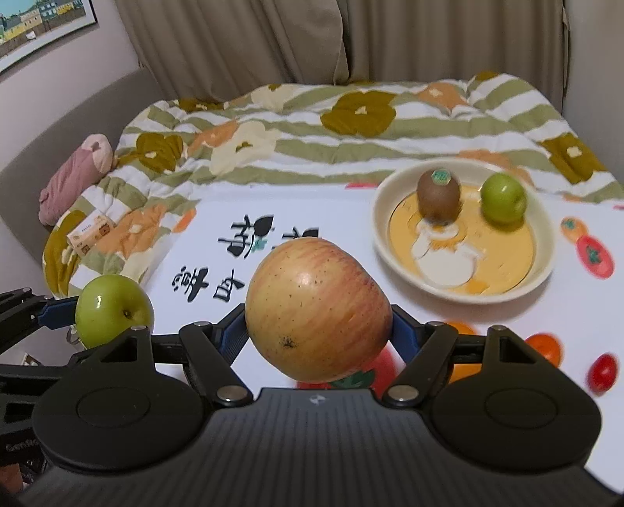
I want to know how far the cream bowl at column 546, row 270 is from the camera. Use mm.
187
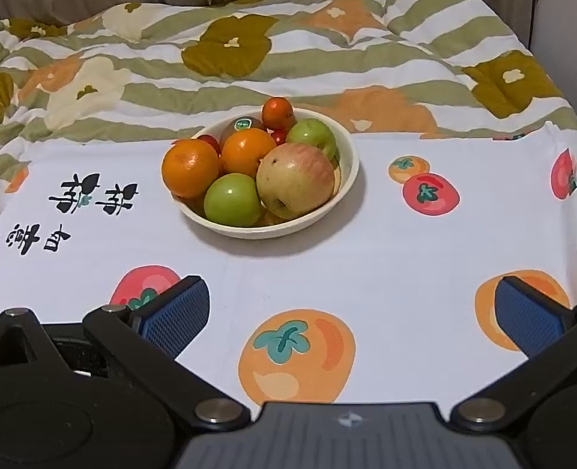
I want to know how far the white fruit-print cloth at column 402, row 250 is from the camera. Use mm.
404
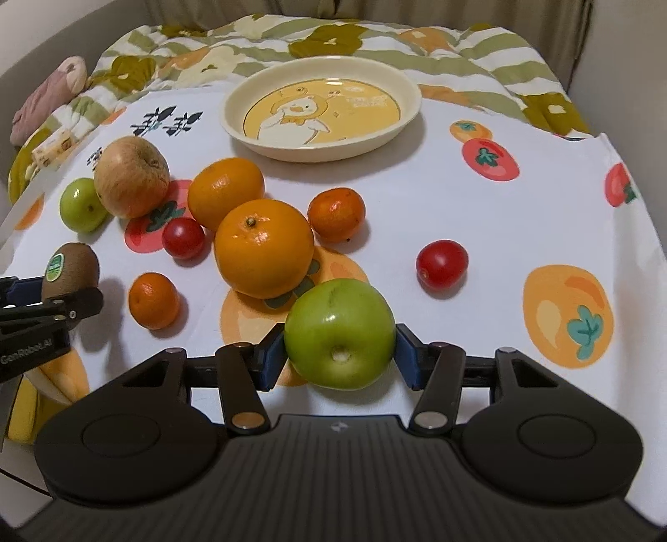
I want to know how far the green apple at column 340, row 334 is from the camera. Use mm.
112
